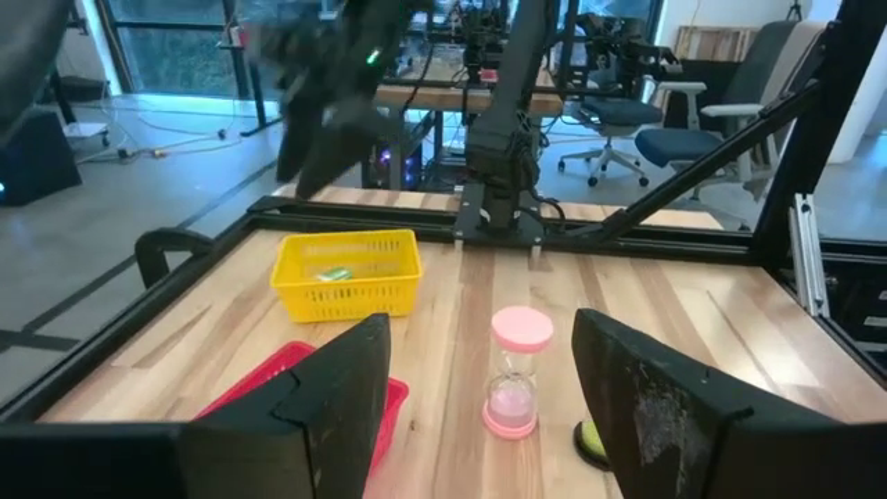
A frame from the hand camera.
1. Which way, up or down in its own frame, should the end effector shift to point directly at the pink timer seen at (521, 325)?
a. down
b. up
a. down
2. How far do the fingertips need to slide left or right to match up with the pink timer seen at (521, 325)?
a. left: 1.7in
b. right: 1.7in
b. right: 1.7in
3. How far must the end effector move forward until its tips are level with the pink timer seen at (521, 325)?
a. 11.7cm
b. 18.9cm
b. 18.9cm
